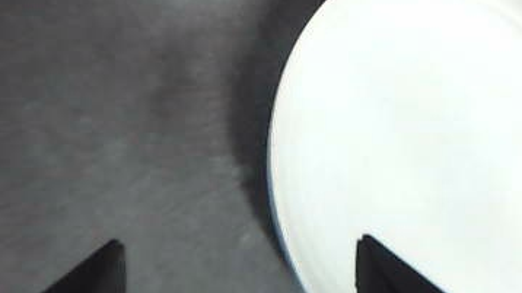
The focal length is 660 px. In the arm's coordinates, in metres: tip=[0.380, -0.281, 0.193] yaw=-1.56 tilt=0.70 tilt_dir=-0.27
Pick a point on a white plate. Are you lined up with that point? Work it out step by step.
White plate: at (457, 120)
Spot straight below the gripper: (155, 287)
Offset right in the image ≈ 0.146 m
Offset up in the image ≈ 0.079 m
Image right, in the arm's axes = (cos(yaw), sin(yaw)) = (cos(-1.56), sin(-1.56)) = (0.011, -1.000)
Image up, in the arm's axes = (-sin(yaw), cos(yaw)) = (1.000, 0.011)
Move = offset right · image right + offset up · image up = 0.146 · (0.011, -1.000) + 0.079 · (1.000, 0.011) = (0.081, -0.145) m
New position = tip + move = (0.380, -0.281) + (0.081, -0.145) = (0.461, -0.426) m
Distance to move = √(0.081² + (-0.145)²) = 0.166 m
Lined up (within 0.02 m)? 0.166 ≥ 0.02, so no
